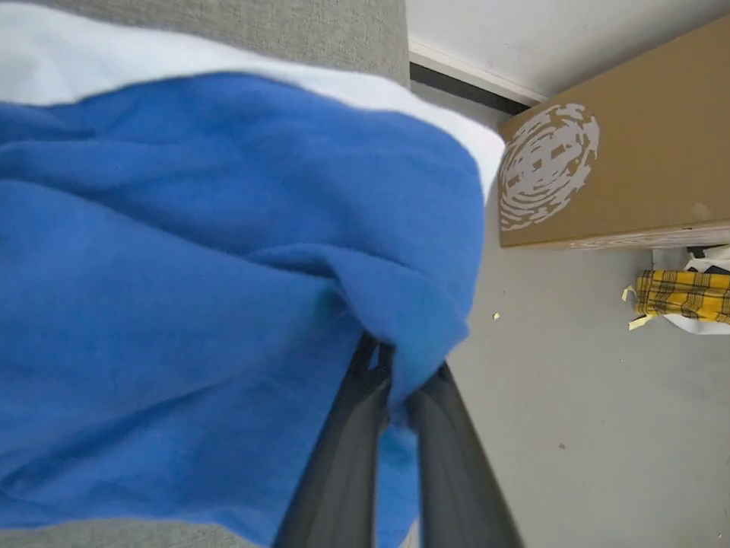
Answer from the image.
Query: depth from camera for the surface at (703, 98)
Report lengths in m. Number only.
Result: 0.406
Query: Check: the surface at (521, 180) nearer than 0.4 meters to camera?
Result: no
